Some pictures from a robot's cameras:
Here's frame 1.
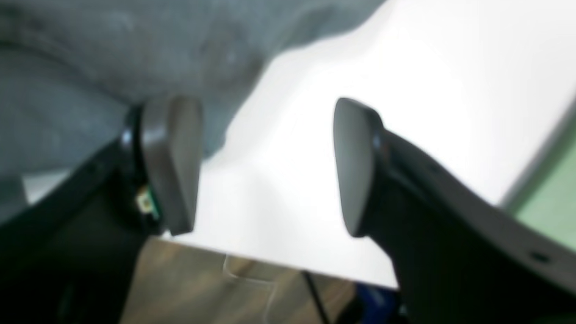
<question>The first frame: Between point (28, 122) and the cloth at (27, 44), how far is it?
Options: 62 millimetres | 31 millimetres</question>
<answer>31 millimetres</answer>
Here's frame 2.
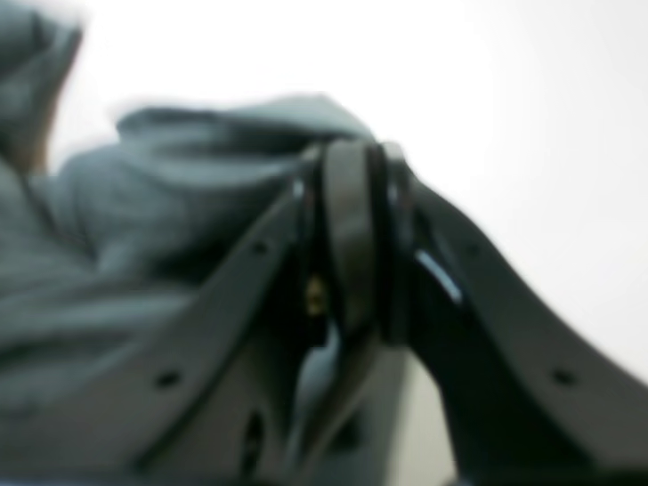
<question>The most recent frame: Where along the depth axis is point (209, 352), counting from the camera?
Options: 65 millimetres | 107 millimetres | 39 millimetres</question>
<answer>65 millimetres</answer>
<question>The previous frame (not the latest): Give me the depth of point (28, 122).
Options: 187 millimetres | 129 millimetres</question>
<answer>129 millimetres</answer>
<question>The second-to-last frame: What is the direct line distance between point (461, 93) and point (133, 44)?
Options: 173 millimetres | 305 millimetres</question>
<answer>173 millimetres</answer>
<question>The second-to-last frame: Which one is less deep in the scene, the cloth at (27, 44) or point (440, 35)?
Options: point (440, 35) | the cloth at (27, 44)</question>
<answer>the cloth at (27, 44)</answer>
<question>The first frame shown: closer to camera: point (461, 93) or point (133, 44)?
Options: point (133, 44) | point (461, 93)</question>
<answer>point (133, 44)</answer>
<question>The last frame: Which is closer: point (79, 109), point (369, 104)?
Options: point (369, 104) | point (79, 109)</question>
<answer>point (369, 104)</answer>
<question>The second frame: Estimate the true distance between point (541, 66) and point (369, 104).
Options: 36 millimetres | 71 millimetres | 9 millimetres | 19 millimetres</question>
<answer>71 millimetres</answer>
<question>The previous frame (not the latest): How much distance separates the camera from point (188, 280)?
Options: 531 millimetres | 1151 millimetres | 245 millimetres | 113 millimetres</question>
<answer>1151 millimetres</answer>
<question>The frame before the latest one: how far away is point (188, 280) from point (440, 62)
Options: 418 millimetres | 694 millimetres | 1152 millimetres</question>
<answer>1152 millimetres</answer>
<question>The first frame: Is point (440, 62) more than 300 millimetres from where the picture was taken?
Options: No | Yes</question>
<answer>No</answer>
